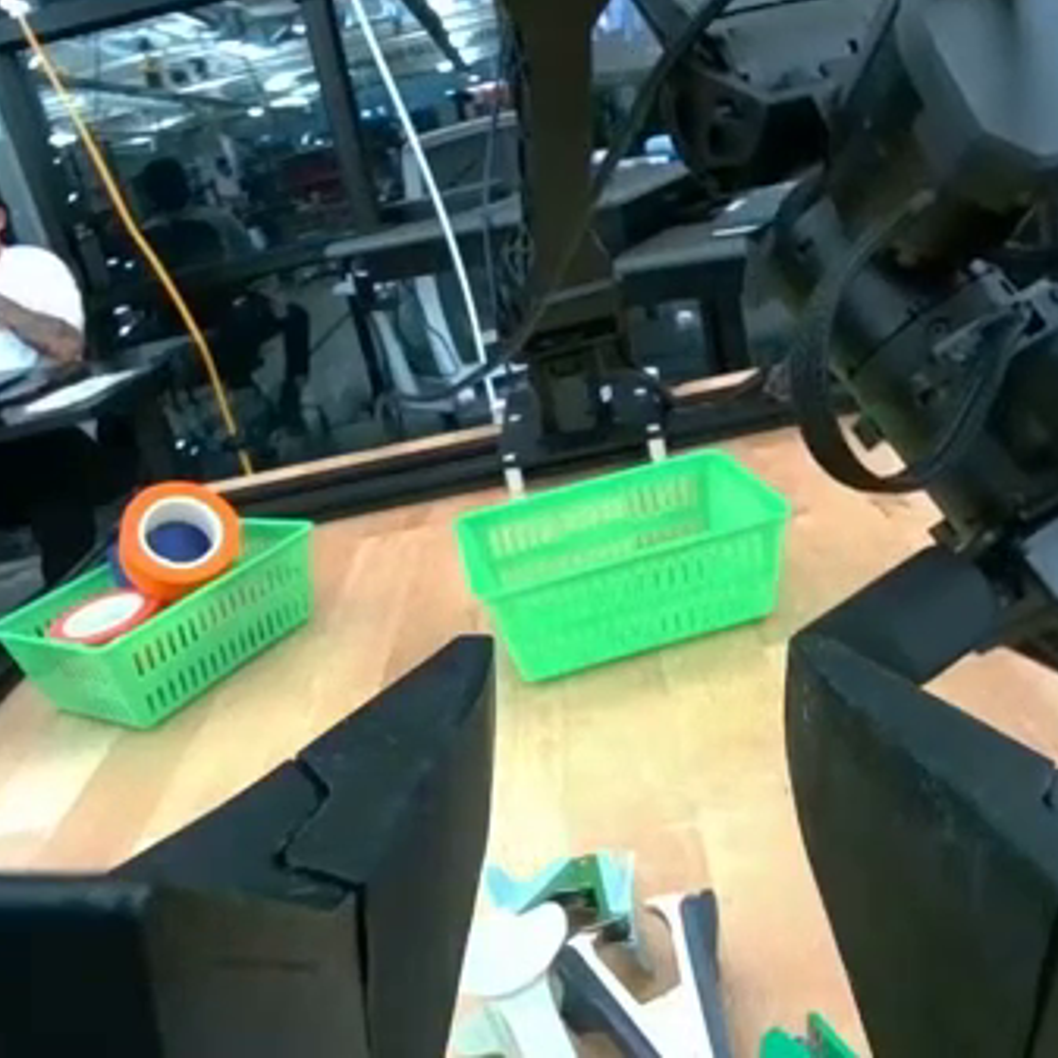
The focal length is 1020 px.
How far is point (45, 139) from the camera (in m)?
2.995
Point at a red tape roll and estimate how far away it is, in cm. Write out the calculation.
Pixel: (174, 507)
Edge pixels: (123, 566), (227, 506)
Size in the image = √((227 − 123)² + (566 − 506)²) = 120 px
Actual size ≈ 6.3 cm
Distance from the camera = focal length × actual size / size in the image = 1020 × 6.3 / 120 = 53.5 cm
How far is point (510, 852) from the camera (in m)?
0.384
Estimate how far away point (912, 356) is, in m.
0.267
